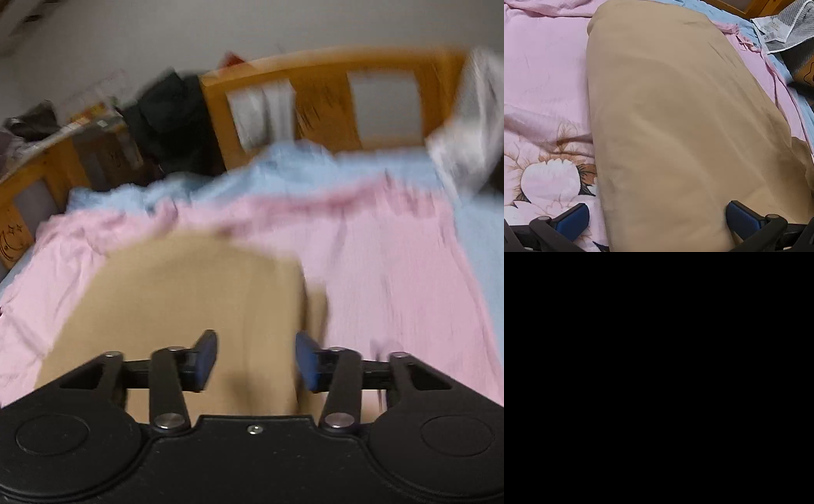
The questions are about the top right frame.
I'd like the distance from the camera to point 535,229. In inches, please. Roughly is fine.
about 3 in

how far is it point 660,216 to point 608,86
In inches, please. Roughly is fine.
about 4 in

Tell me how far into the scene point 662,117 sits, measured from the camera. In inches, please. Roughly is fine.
about 6 in

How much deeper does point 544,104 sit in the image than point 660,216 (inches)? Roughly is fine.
about 3 in

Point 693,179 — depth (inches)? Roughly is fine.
about 5 in

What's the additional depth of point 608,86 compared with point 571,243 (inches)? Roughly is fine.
about 4 in

